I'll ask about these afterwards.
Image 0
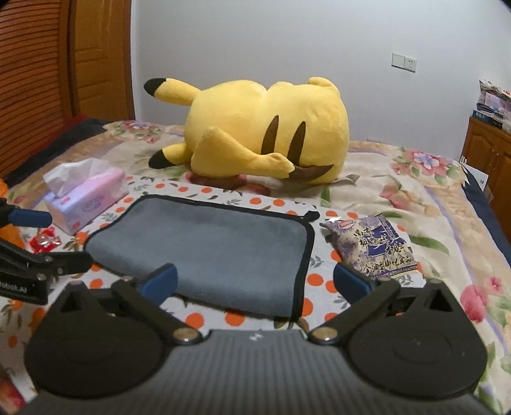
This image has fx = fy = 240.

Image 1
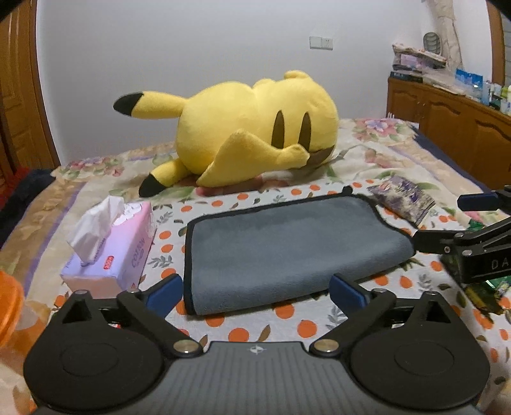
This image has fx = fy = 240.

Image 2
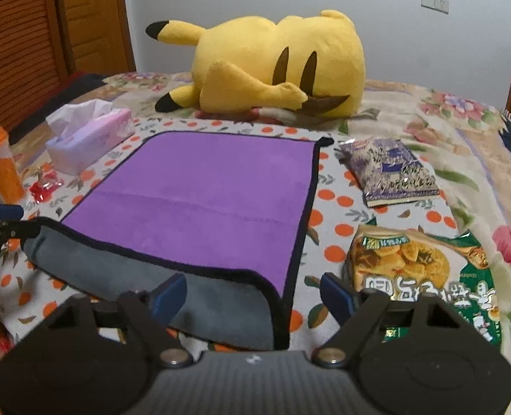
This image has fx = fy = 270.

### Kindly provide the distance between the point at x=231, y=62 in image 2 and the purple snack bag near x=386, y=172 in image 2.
369 millimetres

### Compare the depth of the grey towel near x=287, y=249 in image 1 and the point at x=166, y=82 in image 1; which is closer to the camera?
the grey towel near x=287, y=249 in image 1

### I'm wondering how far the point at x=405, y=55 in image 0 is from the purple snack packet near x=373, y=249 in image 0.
1469 millimetres

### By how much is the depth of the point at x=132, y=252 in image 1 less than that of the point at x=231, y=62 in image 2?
216 millimetres

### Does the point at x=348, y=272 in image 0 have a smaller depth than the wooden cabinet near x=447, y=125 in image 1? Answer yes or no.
yes

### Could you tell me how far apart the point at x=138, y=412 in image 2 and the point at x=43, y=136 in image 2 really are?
761 millimetres

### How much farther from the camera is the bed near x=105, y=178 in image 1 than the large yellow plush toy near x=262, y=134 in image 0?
113 millimetres

